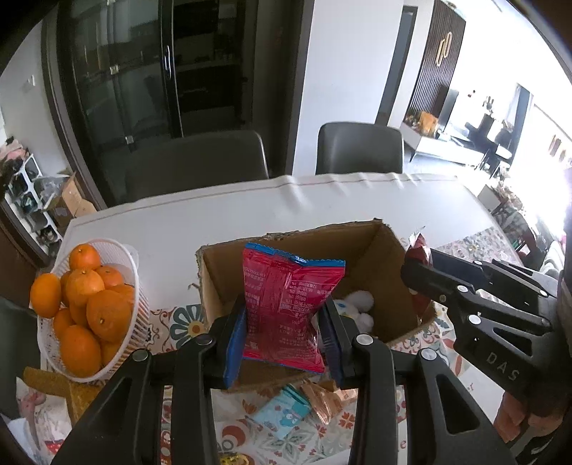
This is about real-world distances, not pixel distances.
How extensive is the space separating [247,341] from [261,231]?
0.344m

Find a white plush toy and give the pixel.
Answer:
[361, 308]

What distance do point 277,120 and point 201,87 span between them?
1742 mm

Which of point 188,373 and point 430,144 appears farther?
point 430,144

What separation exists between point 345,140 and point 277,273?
2.069 feet

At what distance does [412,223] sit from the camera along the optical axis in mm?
499

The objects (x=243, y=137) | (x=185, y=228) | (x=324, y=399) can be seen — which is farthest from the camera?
(x=243, y=137)

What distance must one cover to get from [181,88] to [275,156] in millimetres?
1906

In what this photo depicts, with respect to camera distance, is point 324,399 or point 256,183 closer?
point 324,399

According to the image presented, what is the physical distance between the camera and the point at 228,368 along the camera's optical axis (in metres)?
0.068

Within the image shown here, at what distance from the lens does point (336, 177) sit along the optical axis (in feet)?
1.896

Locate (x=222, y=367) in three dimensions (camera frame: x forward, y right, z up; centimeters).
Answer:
(6.7, -2.2, -4.4)

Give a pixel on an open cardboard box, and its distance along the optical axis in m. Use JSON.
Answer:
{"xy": [390, 250], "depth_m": 0.266}

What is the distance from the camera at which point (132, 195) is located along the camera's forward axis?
460mm

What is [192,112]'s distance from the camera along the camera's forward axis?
95.24 inches

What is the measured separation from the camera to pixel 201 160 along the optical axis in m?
0.478

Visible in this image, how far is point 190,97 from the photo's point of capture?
2.259m

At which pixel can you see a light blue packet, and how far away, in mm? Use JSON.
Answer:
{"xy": [282, 411], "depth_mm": 224}

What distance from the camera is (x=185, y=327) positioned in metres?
0.309

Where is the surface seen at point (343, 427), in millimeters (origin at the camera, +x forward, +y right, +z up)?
(230, 88, -271)
